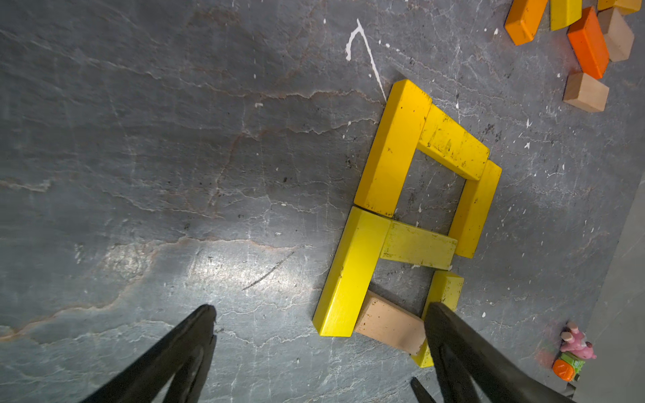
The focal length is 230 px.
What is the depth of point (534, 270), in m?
0.332
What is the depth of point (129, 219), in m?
0.115
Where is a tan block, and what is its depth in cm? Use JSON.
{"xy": [585, 93], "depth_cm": 27.8}
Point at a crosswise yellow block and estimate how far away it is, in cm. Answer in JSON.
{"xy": [478, 193], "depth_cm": 21.6}
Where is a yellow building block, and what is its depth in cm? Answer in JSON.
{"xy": [446, 141], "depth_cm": 18.4}
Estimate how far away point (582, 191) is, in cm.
36.3
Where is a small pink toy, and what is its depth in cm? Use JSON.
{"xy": [576, 345], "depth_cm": 41.9}
